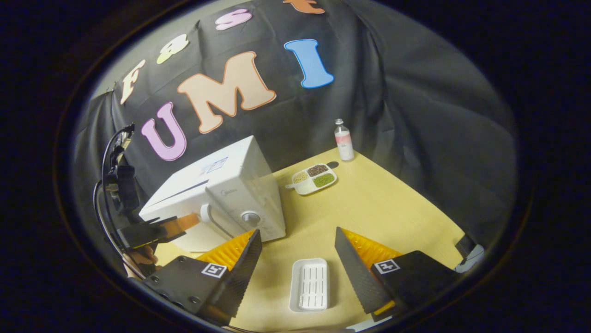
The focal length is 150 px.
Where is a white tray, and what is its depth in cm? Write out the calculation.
Location: (304, 188)
Edges: (291, 188), (332, 170)
Apparent size = √((332 - 291)² + (188 - 170)²) = 45 px
True size ≈ 17.2 cm
Depth = focal length × true size / apparent size = 150 × 17.2 / 45 = 57.3 cm
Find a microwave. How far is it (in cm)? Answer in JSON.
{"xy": [222, 188], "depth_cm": 24.5}
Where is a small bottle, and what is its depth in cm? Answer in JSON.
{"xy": [341, 132], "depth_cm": 52.5}
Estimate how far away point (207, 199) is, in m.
0.242
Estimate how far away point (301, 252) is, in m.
0.311
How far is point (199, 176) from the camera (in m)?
0.292
